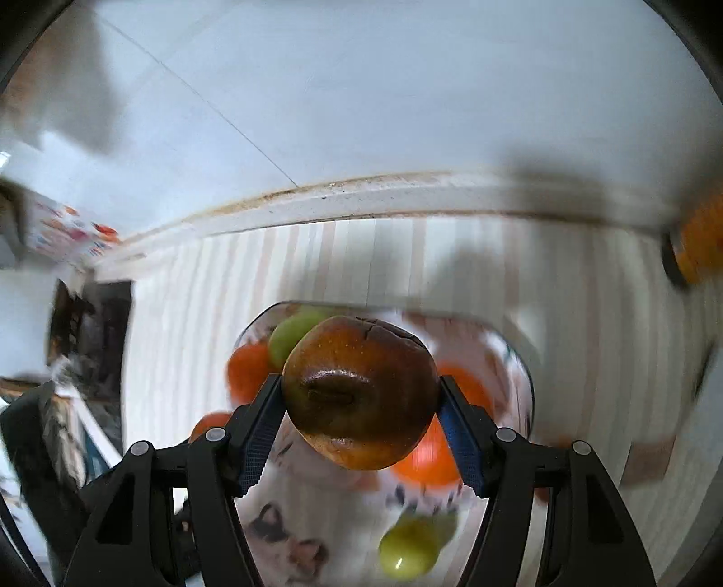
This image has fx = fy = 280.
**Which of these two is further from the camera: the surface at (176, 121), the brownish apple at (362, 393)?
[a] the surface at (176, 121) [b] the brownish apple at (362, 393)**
a

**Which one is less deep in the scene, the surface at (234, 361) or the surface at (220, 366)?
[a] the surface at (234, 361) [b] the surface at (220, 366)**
a

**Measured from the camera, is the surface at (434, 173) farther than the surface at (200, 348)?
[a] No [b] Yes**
a

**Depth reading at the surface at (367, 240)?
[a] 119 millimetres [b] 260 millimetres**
b

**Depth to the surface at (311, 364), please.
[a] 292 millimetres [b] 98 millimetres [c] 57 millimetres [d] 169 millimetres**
b

